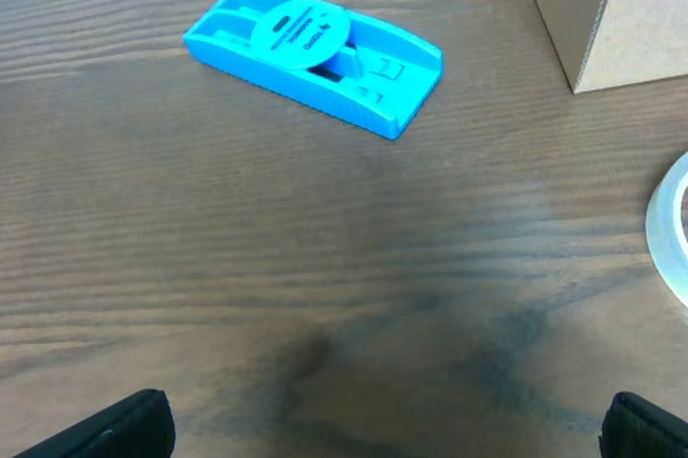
Advance the TCP 0.4 meters along its approach direction: would it remain short of the blue case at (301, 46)?
Answer: no
sideways + vertical offset from gripper axis to the blue case
Answer: left 0.041 meters, up 0.063 meters
Along the approach direction, how far is the box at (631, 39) past the fingertips?
Answer: 0.163 meters
